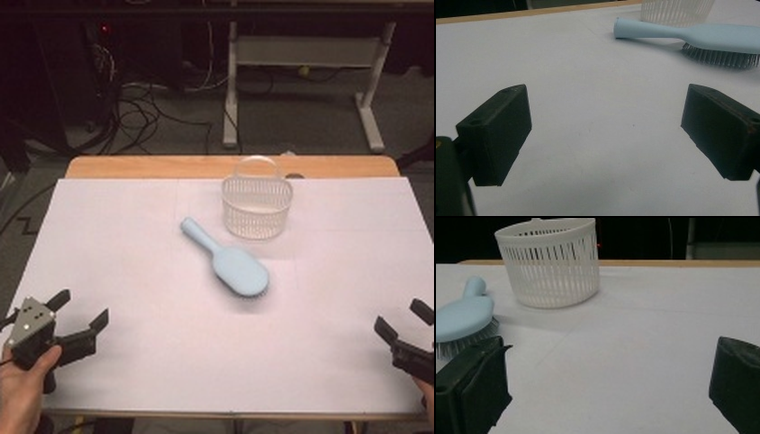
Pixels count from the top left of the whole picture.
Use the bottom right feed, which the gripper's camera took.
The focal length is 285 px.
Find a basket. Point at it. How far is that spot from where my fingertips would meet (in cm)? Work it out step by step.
Where the fingertips would meet: at (608, 362), depth ≈ 11.2 cm
Basket: at (549, 259), depth ≈ 32.8 cm
Forward = object depth − fingertip depth = 32.8 − 11.2 = 21.6 cm
Right of the fingertips ≈ -5.1 cm
Down from the fingertips ≈ -10.7 cm
Total distance = √(forward² + right² + down²) = √(21.6² + (-5.1)² + (-10.7)²) = 24.6 cm
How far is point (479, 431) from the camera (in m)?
0.08
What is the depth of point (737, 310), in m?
0.30
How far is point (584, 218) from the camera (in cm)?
35.9
